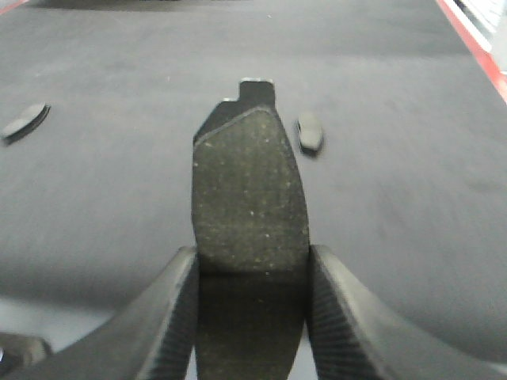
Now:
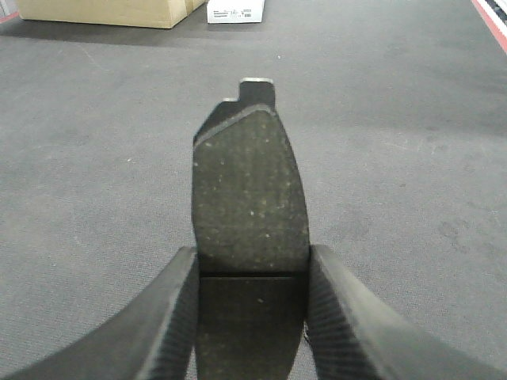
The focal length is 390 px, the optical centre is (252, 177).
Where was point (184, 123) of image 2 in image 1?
[203, 56]
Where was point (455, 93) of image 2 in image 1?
[402, 34]
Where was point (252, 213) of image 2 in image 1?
moved
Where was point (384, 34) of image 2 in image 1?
[351, 0]
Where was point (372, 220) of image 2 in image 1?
[341, 100]
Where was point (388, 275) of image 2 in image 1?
[350, 123]
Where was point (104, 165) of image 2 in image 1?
[151, 81]
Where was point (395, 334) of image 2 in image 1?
on the gripper
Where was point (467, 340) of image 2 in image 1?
[395, 146]
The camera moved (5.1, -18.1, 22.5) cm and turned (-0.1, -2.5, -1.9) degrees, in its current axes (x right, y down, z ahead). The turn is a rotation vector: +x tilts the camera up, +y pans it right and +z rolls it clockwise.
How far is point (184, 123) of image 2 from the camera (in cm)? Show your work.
Match in image 1: (203, 56)
Lens distortion: small
With the camera's turn undone = (203, 56) rotated by (0.1, 2.5, 1.9) degrees = (224, 55)
Shift in y = 55 − 123 = -68 px
Pixels from centre = 55 − 177 = -122 px
Depth = (focal length × move down − pixels from centre × move ahead) / shift = (390 × (-18.1) − (-122) × 22.5) / (-68) = (-7059 − (-2745)) / (-68) = -4314 / (-68) = 63.4 cm
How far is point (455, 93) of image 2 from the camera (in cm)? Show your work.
Match in image 1: (402, 34)
Lens distortion: small
With the camera's turn undone = (402, 34) rotated by (0.1, 2.5, 1.9) degrees = (427, 36)
Shift in y = 36 − 93 = -57 px
Pixels from centre = 36 − 177 = -141 px
Depth = (focal length × move down − pixels from centre × move ahead) / shift = (390 × (-18.1) − (-141) × 22.5) / (-57) = (-7059 − (-3172.5)) / (-57) = -3886.5 / (-57) = 68.2 cm
